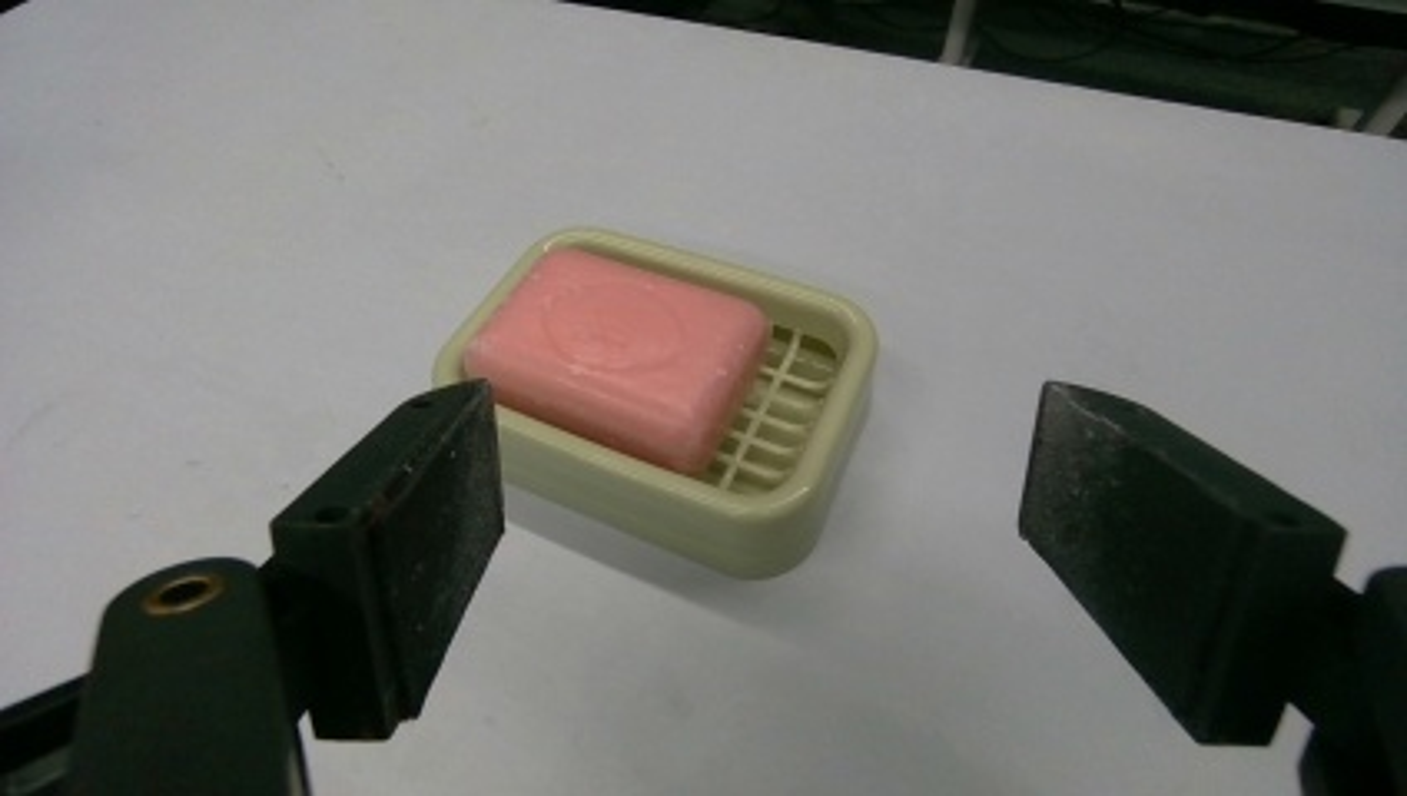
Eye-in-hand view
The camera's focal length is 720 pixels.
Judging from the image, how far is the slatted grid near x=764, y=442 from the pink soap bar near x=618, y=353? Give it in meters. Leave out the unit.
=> 0.050
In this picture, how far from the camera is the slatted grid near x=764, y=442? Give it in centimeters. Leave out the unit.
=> 21.2
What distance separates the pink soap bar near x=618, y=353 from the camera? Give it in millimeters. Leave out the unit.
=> 201
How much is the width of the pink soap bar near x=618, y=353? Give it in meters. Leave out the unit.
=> 0.053
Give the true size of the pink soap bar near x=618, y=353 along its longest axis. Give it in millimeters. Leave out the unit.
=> 75
